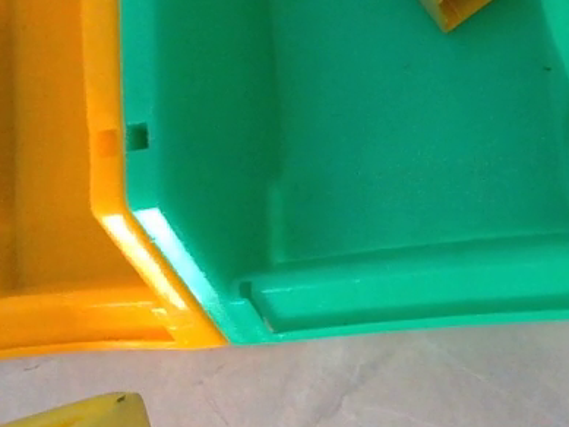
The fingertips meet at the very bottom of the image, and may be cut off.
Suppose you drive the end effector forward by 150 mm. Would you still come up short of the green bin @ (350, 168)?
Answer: No.
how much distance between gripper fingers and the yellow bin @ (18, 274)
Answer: 20 cm.
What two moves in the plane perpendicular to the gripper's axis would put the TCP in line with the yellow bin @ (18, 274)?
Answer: 15 cm left; 6 cm down.
